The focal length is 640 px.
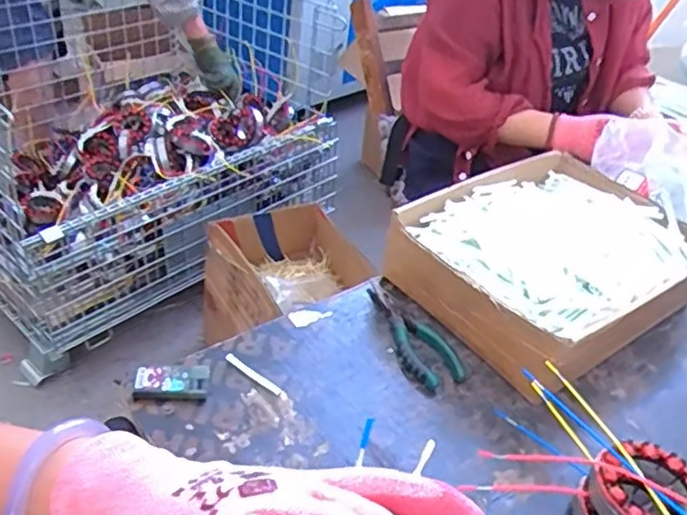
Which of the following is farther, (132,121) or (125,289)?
(132,121)

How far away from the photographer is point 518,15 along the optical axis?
1.041m

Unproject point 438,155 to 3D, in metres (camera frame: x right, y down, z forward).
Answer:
(0.174, -0.188, 1.200)

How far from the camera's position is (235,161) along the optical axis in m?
1.363

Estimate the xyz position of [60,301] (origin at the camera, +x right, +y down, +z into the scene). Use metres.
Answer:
(-0.536, 0.084, 1.188)

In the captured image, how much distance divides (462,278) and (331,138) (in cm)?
96.3

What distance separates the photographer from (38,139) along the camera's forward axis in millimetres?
1630

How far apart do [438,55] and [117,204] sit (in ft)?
2.093

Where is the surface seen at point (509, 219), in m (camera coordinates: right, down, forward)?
(0.190, -0.043, 0.750)

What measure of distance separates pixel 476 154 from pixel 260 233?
49.7 centimetres

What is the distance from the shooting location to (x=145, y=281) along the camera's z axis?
1.309 metres

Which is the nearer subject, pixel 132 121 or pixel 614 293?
pixel 614 293

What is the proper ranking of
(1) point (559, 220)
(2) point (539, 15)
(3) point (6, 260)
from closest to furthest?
1. (1) point (559, 220)
2. (2) point (539, 15)
3. (3) point (6, 260)

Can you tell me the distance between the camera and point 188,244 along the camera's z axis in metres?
1.341

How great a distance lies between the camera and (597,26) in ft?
3.622

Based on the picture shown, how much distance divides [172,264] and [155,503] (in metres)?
1.126

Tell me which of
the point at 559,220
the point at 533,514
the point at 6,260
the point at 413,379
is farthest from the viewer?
the point at 6,260

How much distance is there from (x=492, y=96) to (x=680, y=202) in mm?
362

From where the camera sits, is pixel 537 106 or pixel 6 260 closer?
pixel 537 106

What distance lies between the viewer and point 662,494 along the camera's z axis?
1.680ft

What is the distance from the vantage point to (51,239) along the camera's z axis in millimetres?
1114

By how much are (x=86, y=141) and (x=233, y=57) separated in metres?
0.434

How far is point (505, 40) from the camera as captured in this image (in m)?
1.053
